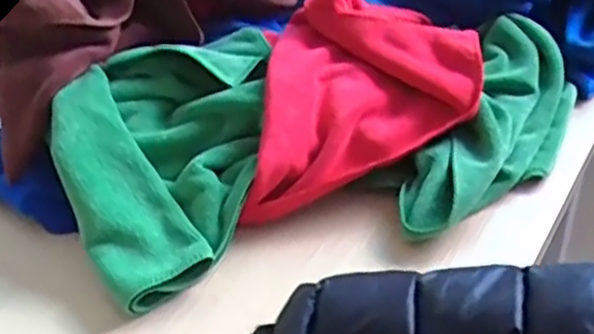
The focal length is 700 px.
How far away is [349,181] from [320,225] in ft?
0.142

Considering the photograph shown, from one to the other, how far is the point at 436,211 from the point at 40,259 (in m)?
0.320

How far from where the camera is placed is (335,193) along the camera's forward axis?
0.585 meters

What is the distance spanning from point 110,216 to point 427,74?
0.958 ft

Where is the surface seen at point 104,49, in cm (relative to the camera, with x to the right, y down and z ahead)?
(-17.4, -10.6, 63.3)

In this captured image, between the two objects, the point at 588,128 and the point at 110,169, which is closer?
the point at 110,169

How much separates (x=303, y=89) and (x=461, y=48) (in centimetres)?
14.6

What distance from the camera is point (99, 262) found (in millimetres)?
518

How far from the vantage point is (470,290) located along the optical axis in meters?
0.298

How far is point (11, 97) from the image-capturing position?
607 mm

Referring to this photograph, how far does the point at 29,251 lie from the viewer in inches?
22.68

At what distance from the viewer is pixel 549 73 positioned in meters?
0.661

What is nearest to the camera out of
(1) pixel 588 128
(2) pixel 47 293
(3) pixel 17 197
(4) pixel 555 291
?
(4) pixel 555 291

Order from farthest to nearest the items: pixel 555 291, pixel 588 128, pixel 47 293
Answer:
pixel 588 128
pixel 47 293
pixel 555 291

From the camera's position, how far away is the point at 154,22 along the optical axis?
0.697m

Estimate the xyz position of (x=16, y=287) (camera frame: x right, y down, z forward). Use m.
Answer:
(-0.218, 0.094, 0.548)

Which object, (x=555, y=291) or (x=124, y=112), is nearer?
(x=555, y=291)

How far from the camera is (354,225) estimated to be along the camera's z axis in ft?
1.850

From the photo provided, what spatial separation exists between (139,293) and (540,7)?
494mm

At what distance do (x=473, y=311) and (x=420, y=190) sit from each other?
0.272m

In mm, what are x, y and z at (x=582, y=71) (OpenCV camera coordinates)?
(285, -96, 693)

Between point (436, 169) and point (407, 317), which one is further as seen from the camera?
point (436, 169)

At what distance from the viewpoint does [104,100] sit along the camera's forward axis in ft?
1.947
